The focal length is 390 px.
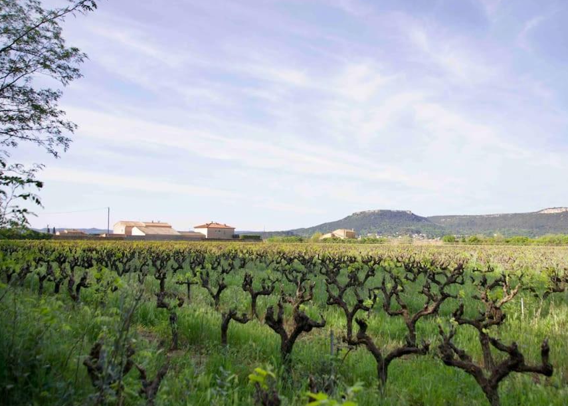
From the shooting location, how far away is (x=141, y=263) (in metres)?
19.6

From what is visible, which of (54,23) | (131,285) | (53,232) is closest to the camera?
(131,285)

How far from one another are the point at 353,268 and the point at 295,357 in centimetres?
1233

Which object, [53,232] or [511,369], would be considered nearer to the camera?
[511,369]

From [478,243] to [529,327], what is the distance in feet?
241

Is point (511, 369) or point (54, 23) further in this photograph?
point (54, 23)

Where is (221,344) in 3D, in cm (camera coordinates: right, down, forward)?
(-110, 250, 688)

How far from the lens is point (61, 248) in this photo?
34107 millimetres

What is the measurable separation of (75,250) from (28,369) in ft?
107

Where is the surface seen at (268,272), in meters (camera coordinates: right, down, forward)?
(-0.67, 2.97, 16.58)

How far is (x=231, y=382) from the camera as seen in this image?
17.4 ft

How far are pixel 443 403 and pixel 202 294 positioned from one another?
915 centimetres

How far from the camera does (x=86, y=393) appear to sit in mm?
3961

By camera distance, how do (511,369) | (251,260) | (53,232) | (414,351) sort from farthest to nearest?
(53,232)
(251,260)
(414,351)
(511,369)

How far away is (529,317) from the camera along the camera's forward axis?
9447 mm

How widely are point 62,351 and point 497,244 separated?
77.2 metres

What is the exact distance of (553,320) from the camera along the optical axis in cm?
883

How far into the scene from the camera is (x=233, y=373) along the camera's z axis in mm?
5513

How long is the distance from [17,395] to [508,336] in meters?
8.15

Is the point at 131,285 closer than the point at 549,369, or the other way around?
the point at 549,369

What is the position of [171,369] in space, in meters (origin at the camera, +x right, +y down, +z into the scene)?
(-1.60, 2.37, 5.58)

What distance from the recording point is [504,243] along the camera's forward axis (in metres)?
70.1

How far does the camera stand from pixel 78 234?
73.9 metres
